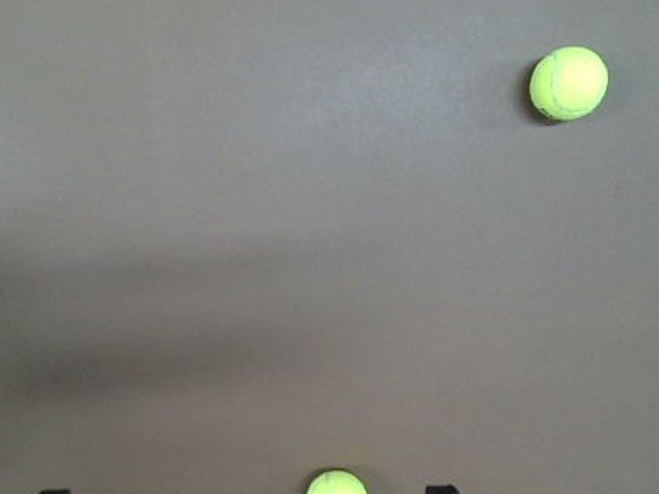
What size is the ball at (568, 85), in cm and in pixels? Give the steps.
Physical span ~ 6.5 cm
Edges: (568, 47), (568, 120)
Span in pixels = 120 - 47 = 73 px
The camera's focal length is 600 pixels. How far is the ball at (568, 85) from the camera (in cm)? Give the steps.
Depth = focal length * physical span / span in pixels = 600 * 6.5 / 73 = 53.4 cm
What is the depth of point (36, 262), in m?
0.644
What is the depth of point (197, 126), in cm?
61.0
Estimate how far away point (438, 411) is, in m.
0.663
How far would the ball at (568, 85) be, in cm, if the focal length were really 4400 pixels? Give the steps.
Depth = focal length * physical span / span in pixels = 4400 * 6.5 / 73 = 391.8 cm
